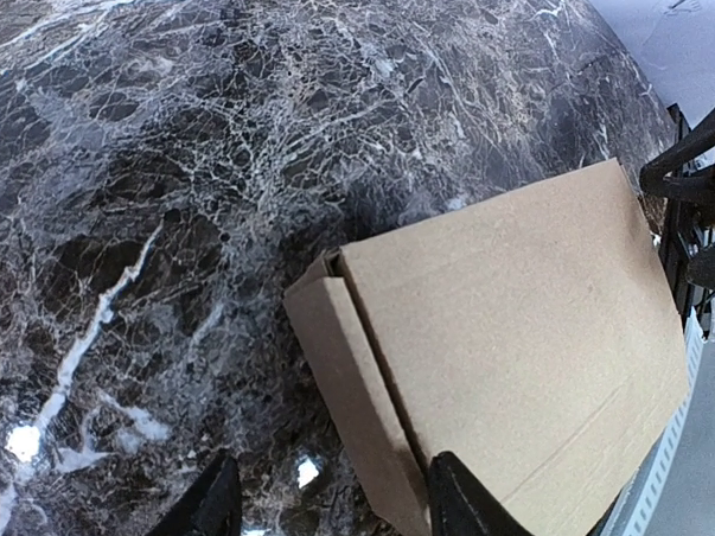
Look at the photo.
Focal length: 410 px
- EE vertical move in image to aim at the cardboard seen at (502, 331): up
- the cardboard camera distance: 11.4 cm
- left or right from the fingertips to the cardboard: right
